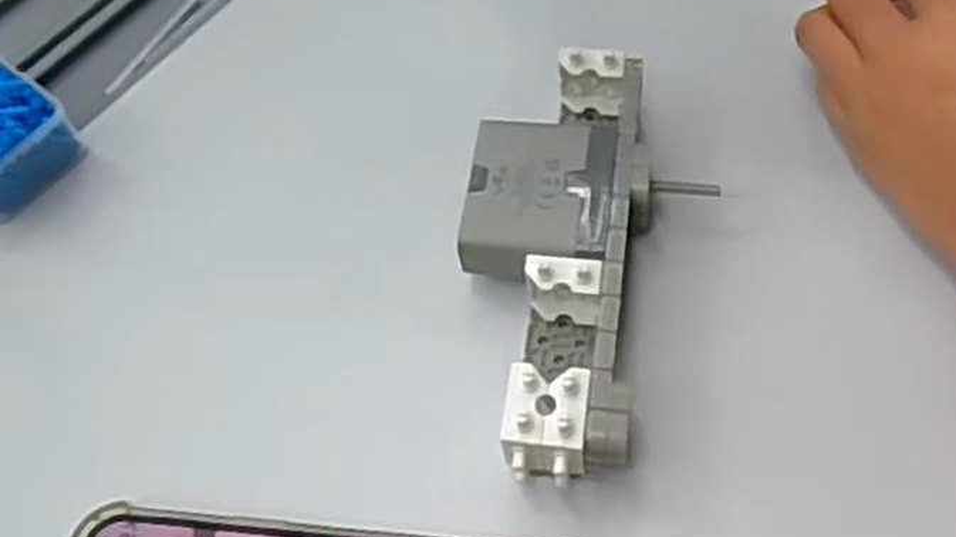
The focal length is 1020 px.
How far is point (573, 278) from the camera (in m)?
0.334
